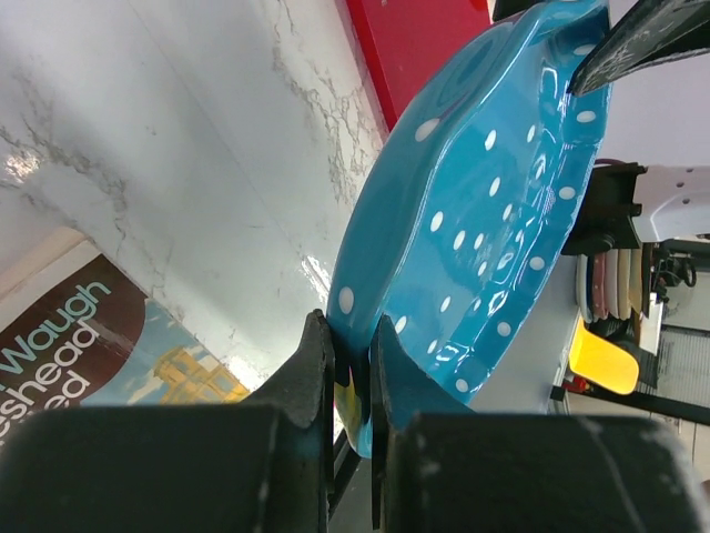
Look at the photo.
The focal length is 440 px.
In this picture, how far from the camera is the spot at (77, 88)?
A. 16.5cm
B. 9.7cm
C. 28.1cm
A. 16.5cm
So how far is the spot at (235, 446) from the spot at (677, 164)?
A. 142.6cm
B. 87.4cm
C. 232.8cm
B. 87.4cm
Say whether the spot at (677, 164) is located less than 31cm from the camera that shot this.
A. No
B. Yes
A. No
